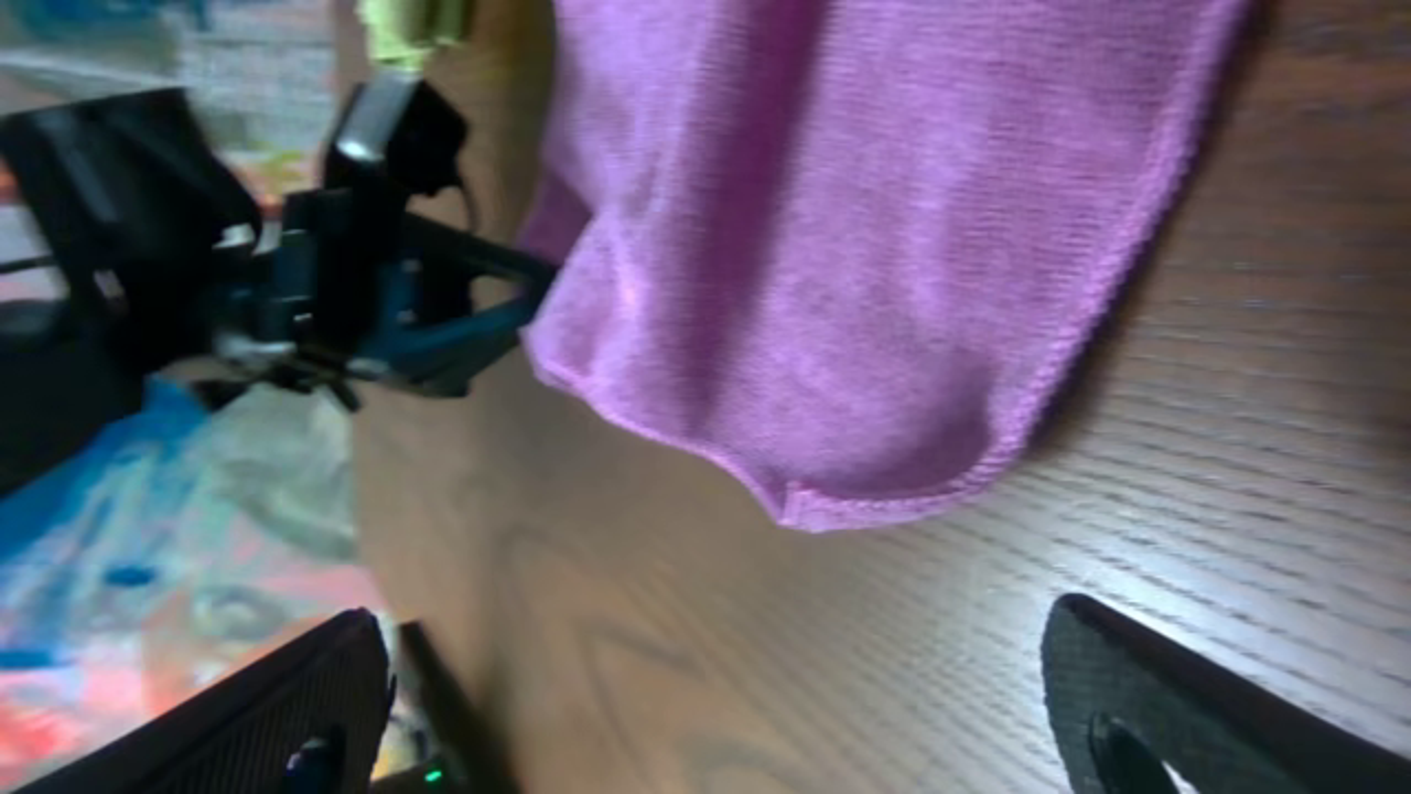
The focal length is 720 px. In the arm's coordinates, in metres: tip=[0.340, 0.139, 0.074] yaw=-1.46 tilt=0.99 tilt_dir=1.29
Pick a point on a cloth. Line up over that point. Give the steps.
Cloth: at (860, 186)
Where the gripper would land: (1050, 543)
Gap right in the picture ≈ -0.051 m
Gap up in the picture ≈ 0.078 m
Picture right, in the arm's axes = (cos(yaw), sin(yaw)) = (cos(-1.46), sin(-1.46)) = (0.111, -0.994)
Picture up, in the arm's axes = (-sin(yaw), cos(yaw)) = (0.994, 0.111)
Move = gap right × picture right + gap up × picture up = -0.051 × (0.111, -0.994) + 0.078 × (0.994, 0.111) = (0.072, 0.059) m
New position = tip + move = (0.340, 0.139) + (0.072, 0.059) = (0.412, 0.198) m
Length of the move = √(0.072² + 0.059²) = 0.093 m
Lined up already (within 0.02 m)? 0.093 ≥ 0.02, so no
